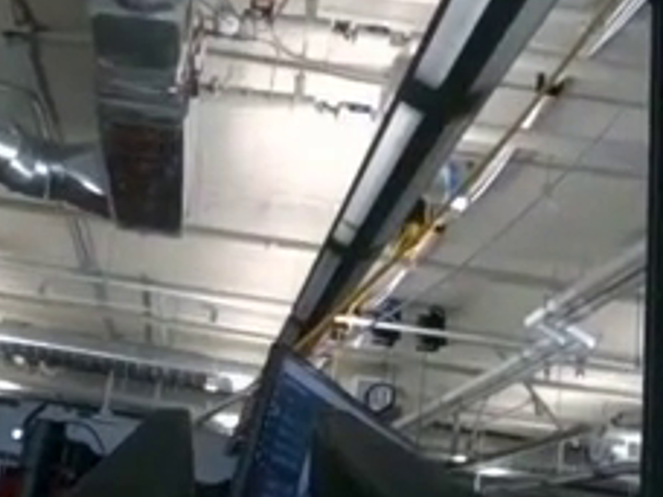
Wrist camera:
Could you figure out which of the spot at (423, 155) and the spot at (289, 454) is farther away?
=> the spot at (423, 155)
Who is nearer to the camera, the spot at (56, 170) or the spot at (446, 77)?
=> the spot at (446, 77)
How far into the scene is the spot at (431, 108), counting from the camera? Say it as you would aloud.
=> two hundred thirty-two centimetres
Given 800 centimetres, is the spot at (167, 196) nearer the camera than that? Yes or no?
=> yes
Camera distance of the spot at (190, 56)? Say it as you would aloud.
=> two hundred ninety-nine centimetres
